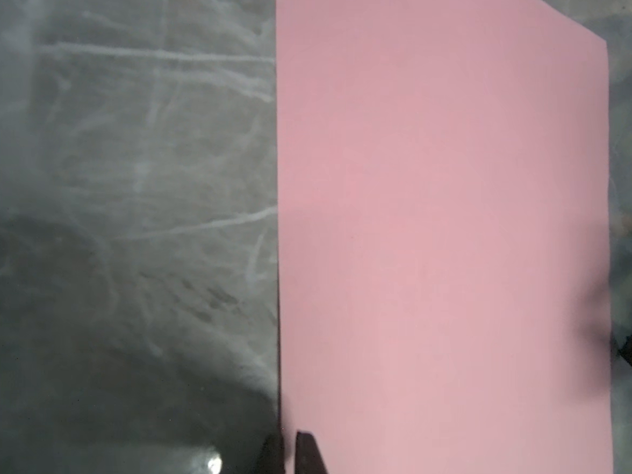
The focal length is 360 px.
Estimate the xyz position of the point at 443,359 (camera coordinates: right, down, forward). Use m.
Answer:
(0.045, 0.041, 0.130)

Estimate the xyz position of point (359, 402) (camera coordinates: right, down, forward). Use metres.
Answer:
(0.013, 0.048, 0.111)

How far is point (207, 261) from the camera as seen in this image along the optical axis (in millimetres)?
89

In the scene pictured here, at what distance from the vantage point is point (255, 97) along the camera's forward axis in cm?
9.7

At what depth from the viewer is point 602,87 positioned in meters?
0.21

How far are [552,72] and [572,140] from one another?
0.03 m

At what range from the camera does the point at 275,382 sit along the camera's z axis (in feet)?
0.32

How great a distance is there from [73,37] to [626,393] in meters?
0.29

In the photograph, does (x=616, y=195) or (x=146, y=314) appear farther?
(x=616, y=195)

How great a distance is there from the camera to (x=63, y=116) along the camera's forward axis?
0.07 m

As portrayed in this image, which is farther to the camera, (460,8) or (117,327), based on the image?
(460,8)

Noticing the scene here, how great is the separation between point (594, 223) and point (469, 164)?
0.350 feet

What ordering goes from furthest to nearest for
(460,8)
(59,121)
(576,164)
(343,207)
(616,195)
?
1. (616,195)
2. (576,164)
3. (460,8)
4. (343,207)
5. (59,121)

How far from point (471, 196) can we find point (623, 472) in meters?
0.19

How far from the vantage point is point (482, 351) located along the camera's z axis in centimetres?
14.2

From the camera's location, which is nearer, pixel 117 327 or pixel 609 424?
pixel 117 327

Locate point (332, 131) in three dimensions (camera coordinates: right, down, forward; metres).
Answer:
(0.005, -0.029, 0.108)

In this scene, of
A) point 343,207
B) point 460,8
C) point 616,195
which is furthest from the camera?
point 616,195

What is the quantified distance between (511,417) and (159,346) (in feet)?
0.47

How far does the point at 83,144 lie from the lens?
76 mm

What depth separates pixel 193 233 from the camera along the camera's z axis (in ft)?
0.29

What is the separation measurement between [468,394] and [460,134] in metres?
0.09

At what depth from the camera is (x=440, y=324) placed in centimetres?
12.9
